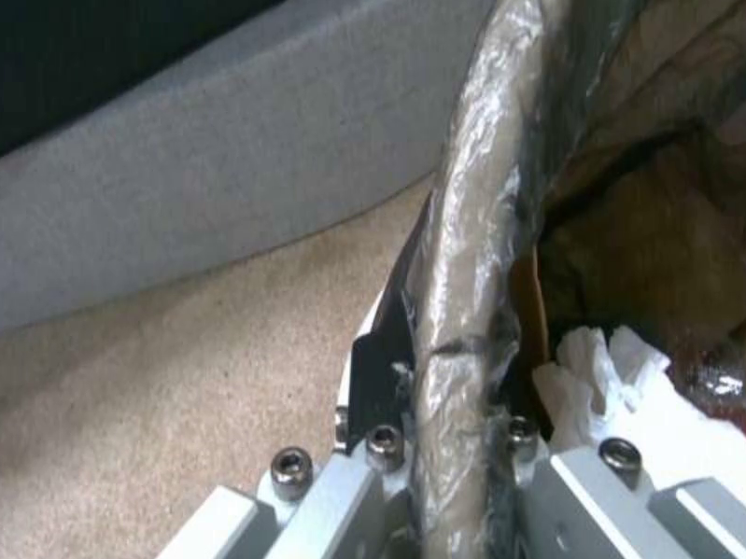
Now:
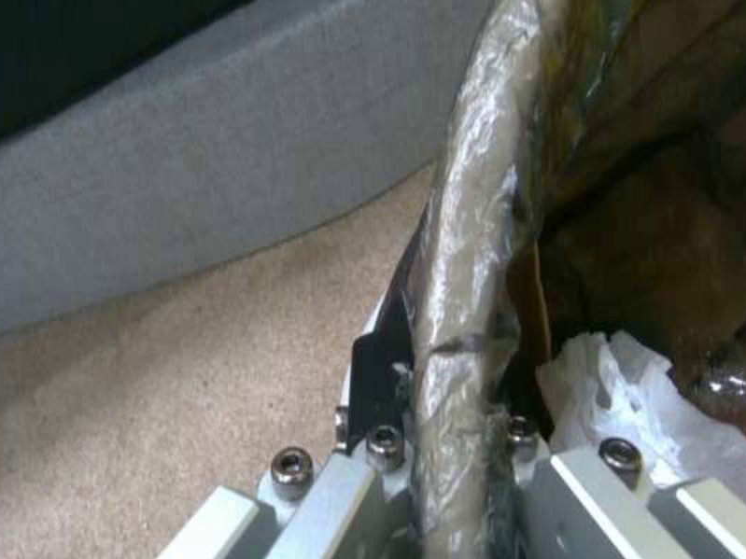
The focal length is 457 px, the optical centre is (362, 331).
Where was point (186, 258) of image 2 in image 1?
[208, 252]
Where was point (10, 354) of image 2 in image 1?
[38, 343]
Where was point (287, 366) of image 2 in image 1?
[305, 358]
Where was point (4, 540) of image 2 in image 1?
[33, 521]
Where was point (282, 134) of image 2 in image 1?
[304, 133]
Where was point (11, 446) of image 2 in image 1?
[39, 431]
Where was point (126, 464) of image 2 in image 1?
[149, 450]
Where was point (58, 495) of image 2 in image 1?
[84, 478]
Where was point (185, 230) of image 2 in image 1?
[208, 225]
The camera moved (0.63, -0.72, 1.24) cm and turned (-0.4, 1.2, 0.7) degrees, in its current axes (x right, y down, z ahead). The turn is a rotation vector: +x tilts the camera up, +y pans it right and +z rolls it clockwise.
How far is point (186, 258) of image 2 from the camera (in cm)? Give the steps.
Same point in image 1: (208, 252)
Lens distortion: small, but non-square pixels can throw off triangulation
Depth: about 45.8 cm
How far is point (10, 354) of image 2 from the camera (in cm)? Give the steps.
Same point in image 1: (38, 343)
Lens distortion: small
With the camera's turn undone = (38, 343) rotated by (0.4, -1.2, -0.7) degrees = (24, 344)
Disparity in x = 24 - 10 = 14 px
Pixels from centre = 24 - 362 = -338 px
Depth = (focal length * move right - pixels from centre * move ahead) / disparity = (457 * 0.63 - (-338) * 1.24) / 14 = (287.91 - (-419.12)) / 14 = 707.03 / 14 = 50.5 cm
